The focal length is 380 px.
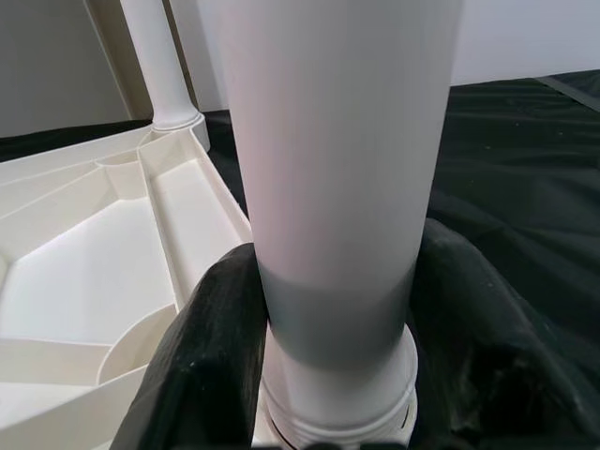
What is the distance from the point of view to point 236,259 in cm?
7.9

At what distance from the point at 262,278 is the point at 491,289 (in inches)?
1.67

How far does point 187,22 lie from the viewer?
0.400m

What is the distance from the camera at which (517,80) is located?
1.464 feet

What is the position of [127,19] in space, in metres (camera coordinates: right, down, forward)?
(-0.137, -0.159, 0.300)

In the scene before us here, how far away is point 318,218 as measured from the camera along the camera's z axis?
0.205 ft

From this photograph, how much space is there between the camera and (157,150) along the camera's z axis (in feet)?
1.007

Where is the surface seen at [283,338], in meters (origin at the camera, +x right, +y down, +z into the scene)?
(-0.004, 0.026, 0.082)

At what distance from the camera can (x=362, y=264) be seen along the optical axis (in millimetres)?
66

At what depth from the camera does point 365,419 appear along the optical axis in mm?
89

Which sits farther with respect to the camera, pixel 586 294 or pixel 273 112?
pixel 586 294

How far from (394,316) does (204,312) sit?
39mm

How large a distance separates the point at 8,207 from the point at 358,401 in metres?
0.280

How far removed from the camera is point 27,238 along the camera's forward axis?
0.259m

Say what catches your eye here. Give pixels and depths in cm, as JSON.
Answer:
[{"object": "leg", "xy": [337, 169], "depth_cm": 5.9}]

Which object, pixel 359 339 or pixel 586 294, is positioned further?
pixel 586 294

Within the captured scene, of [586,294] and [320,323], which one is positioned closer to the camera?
[320,323]

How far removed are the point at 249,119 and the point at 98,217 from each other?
27.0 cm
